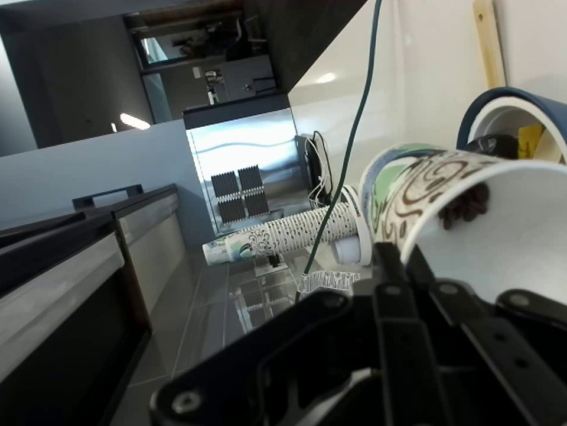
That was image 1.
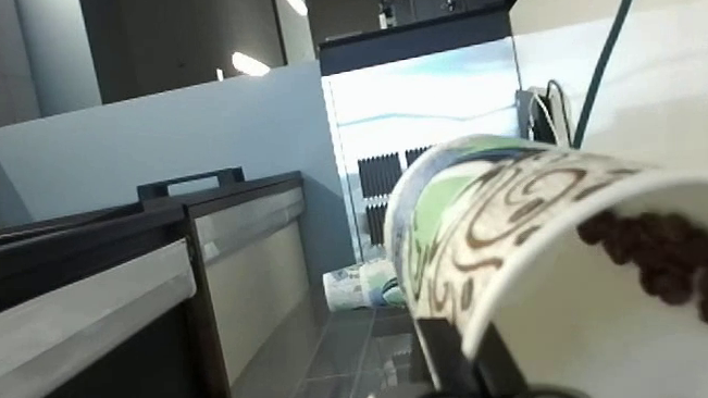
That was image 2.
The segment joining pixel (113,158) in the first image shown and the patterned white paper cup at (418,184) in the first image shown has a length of 2262 mm.
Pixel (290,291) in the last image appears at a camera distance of 2123 mm.
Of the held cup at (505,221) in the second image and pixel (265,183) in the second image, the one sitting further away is pixel (265,183) in the second image.
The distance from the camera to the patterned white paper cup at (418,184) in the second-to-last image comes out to 169 mm.
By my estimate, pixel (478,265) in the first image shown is 207 mm from the camera.
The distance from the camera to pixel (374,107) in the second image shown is 1986 mm.
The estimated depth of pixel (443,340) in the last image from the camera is 154 mm.
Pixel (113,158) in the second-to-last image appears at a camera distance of 2233 mm.
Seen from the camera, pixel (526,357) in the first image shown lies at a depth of 87 mm.
